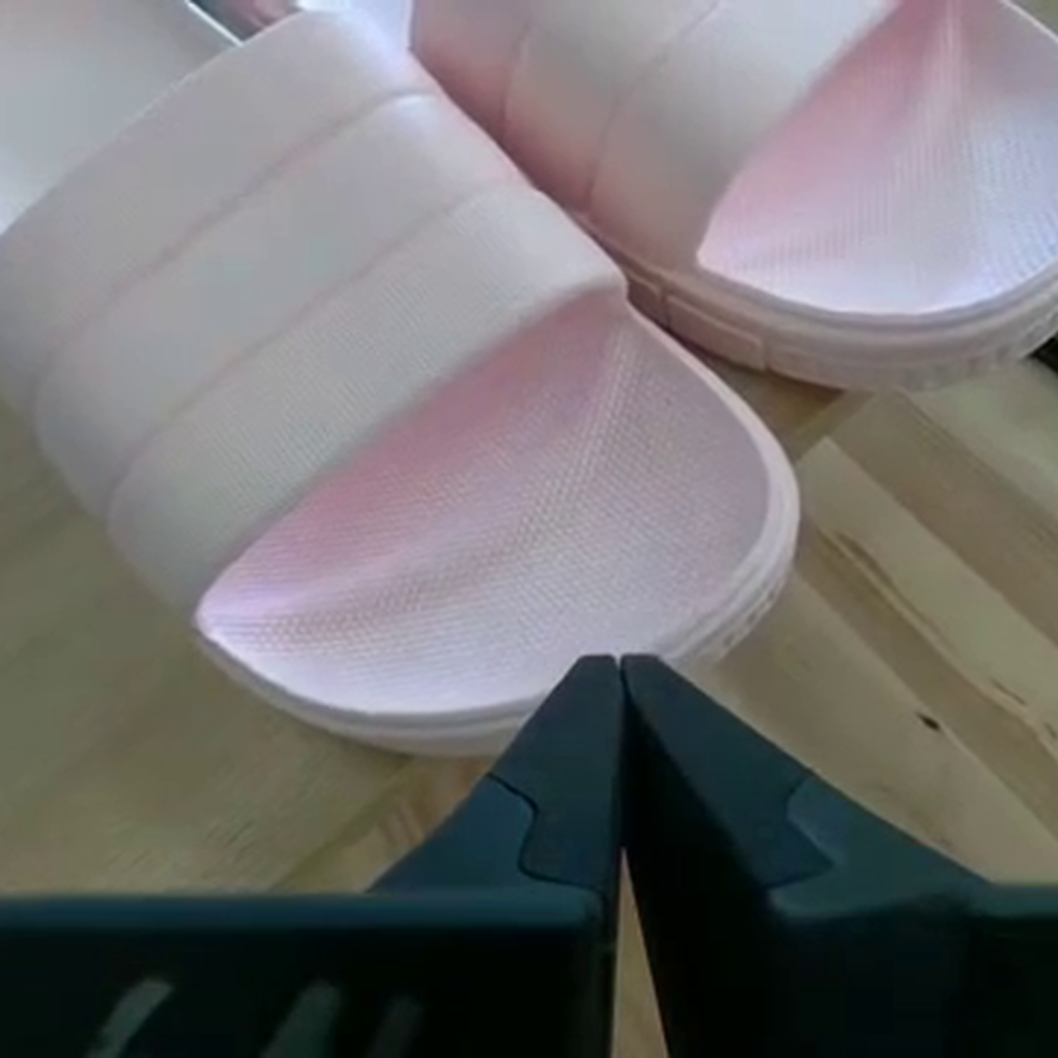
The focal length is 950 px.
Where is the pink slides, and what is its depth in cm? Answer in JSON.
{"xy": [430, 383], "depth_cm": 14.2}
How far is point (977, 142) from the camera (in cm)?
17.8
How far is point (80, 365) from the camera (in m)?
0.15
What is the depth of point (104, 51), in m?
0.22
